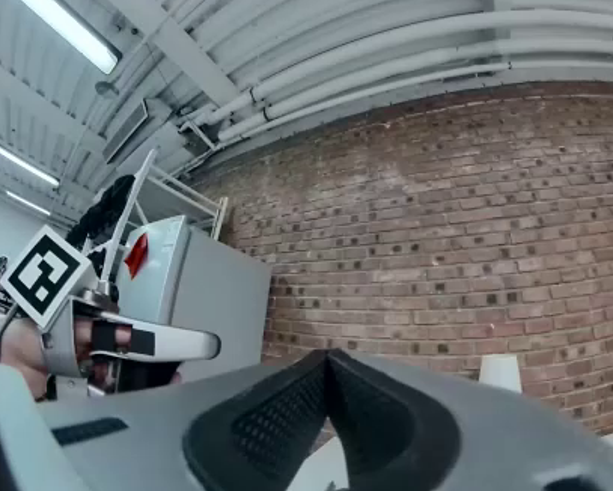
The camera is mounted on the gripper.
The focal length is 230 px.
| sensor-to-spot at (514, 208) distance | 0.72 m |
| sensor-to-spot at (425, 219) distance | 0.92 m |
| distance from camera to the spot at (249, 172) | 1.72 m |
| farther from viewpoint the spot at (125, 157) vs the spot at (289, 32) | the spot at (125, 157) |
